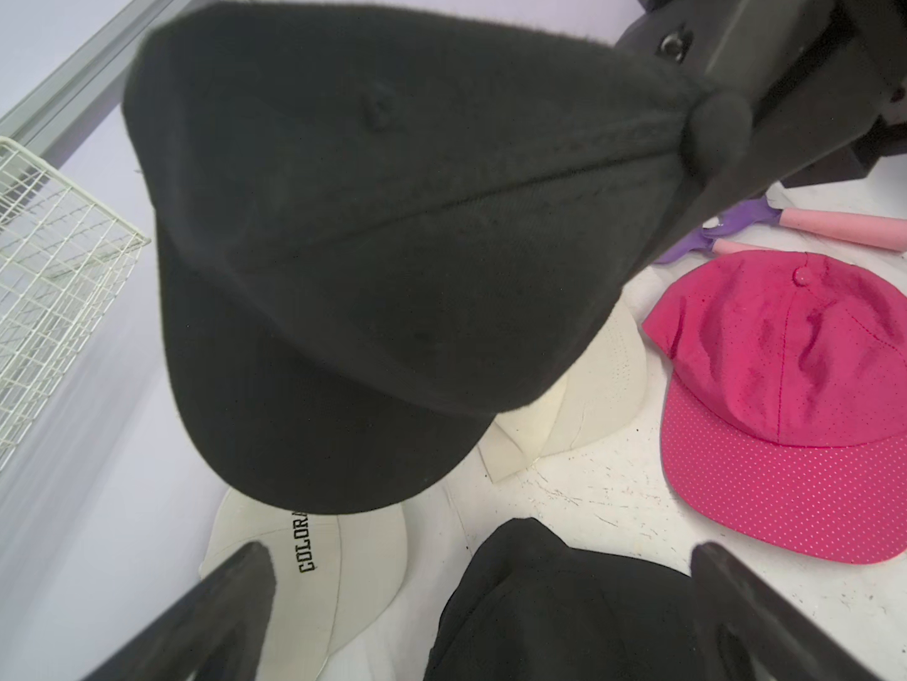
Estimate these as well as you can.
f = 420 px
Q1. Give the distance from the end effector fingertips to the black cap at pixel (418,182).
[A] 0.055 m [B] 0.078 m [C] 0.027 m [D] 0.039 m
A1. B

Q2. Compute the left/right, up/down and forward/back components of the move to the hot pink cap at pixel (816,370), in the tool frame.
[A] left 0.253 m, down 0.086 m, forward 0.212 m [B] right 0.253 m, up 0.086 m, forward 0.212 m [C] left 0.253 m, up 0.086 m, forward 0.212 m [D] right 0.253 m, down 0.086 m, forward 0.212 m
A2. D

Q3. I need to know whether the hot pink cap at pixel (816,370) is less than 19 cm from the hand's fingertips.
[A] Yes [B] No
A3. B

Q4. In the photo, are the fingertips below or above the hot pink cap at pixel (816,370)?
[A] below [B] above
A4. A

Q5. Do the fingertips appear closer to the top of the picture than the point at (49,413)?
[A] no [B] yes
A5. A

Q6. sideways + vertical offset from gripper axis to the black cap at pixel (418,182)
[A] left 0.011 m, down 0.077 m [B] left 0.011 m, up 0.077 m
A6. B

